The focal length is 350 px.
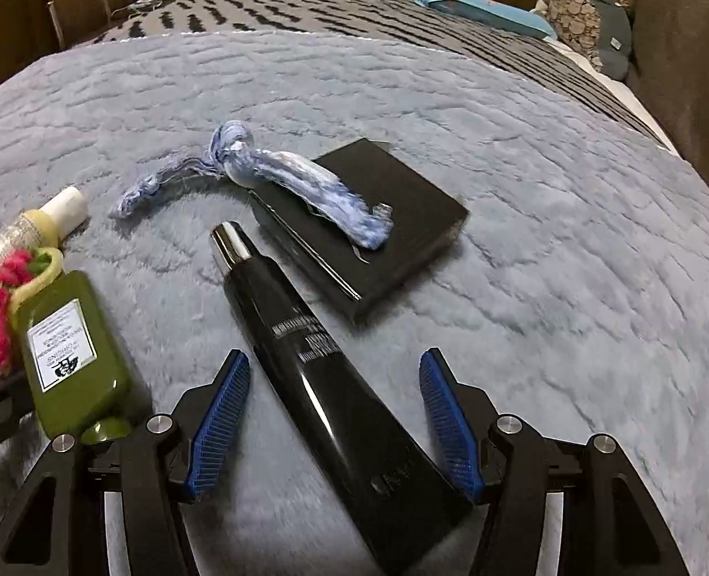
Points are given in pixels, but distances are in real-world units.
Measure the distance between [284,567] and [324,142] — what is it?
8.91 inches

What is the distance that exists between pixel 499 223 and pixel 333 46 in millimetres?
351

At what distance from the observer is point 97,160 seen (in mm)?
189

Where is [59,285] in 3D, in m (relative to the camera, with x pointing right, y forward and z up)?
(-0.116, 0.101, -0.001)

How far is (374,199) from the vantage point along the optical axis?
14.5cm

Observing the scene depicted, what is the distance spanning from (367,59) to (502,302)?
341 mm

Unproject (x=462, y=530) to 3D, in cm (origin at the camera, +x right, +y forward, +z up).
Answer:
(3.6, 8.9, -7.8)

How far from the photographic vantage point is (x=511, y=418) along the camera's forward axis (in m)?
0.076

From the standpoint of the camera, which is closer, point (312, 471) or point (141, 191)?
point (312, 471)

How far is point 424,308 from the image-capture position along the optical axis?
14.4 centimetres

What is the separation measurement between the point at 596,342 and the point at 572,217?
104mm

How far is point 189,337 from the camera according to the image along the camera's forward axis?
0.124m

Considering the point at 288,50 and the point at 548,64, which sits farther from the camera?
the point at 548,64

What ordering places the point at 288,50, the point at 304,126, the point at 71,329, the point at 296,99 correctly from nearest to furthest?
the point at 71,329 → the point at 304,126 → the point at 296,99 → the point at 288,50

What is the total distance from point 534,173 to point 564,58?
1.075 meters

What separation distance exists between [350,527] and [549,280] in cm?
14.6

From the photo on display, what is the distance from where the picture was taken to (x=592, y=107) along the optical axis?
49.7 centimetres

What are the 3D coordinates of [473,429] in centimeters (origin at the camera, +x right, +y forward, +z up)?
(2.9, 7.7, -3.4)

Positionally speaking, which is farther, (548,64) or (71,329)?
(548,64)

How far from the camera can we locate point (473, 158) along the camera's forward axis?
22.7cm

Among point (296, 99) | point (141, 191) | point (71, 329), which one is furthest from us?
point (296, 99)

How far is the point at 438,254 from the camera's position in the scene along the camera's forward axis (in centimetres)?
15.7

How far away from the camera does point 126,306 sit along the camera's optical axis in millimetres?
128
